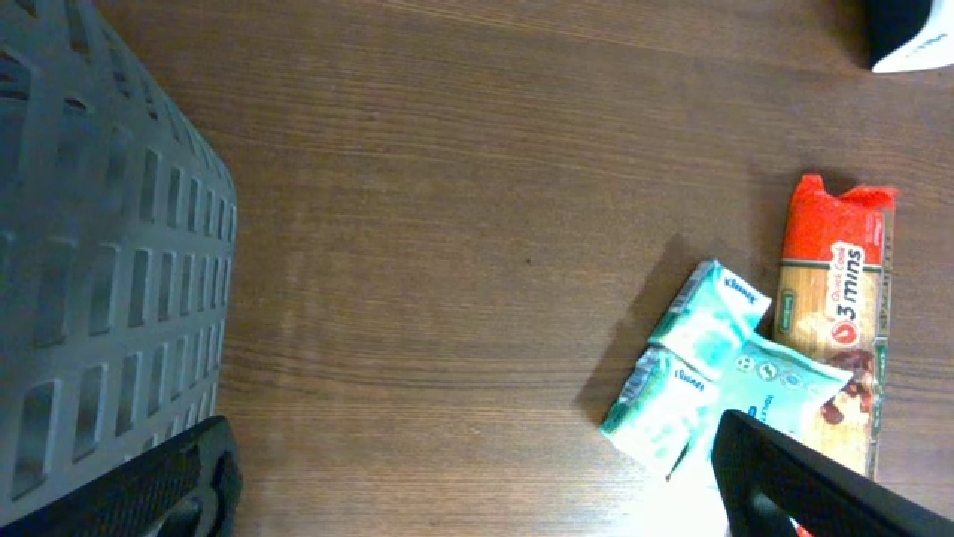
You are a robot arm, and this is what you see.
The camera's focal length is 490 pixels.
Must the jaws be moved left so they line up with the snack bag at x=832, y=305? no
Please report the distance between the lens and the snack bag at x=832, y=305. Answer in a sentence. Measured from the camera, the snack bag at x=832, y=305 is 0.363 meters away.
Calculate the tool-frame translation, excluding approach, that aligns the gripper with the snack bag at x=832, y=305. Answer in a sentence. To line the gripper up with the snack bag at x=832, y=305 in its own frame, it should move 0.268 meters right and 0.112 meters down.
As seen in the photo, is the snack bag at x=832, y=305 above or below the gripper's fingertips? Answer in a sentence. In the photo, the snack bag at x=832, y=305 is above the gripper's fingertips.
